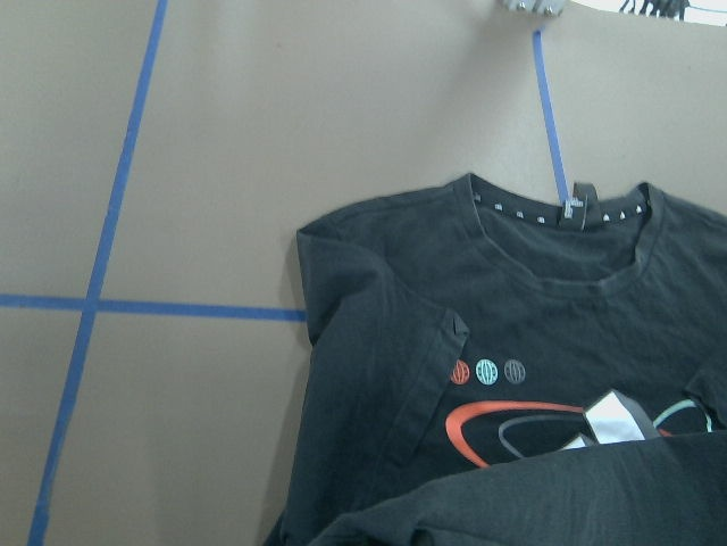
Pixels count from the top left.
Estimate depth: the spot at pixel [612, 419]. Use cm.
Approx. 40.5 cm
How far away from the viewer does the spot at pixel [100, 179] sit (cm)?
Approx. 44.6 cm
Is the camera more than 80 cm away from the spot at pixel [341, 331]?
No
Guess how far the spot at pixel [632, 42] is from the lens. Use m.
Approx. 0.605 m
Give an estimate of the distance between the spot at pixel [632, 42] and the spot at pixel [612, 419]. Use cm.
Approx. 44.4 cm
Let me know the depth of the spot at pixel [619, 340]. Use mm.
Approx. 432 mm
